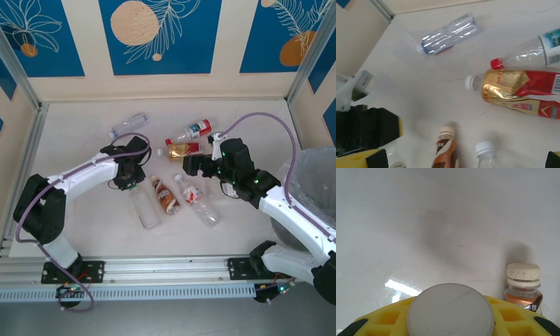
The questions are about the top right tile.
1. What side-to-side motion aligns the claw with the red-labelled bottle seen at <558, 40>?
15.5 centimeters right.
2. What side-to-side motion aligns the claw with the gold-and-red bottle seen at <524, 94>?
9.2 centimeters right.
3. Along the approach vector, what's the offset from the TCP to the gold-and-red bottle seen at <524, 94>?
16.7 centimeters.
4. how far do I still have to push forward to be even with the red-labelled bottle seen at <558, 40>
21.9 centimeters.
